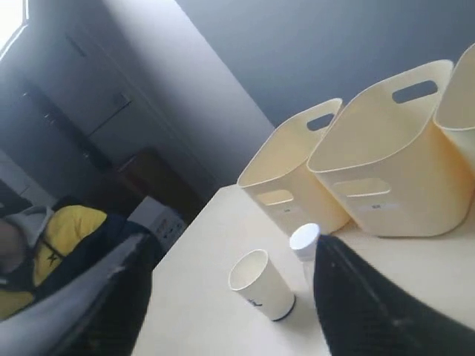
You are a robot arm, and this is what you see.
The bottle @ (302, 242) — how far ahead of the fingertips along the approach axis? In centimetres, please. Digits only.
22.2

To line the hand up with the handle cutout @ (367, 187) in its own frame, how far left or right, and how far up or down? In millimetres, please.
right: 176; down: 127

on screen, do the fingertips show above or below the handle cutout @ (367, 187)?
below

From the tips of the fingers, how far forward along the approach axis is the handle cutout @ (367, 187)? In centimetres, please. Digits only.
33.7

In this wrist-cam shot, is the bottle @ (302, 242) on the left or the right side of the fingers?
right

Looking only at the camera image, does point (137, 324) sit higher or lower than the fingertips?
lower

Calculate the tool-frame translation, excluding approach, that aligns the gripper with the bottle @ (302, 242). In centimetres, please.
right: 7.1; down: 13.7

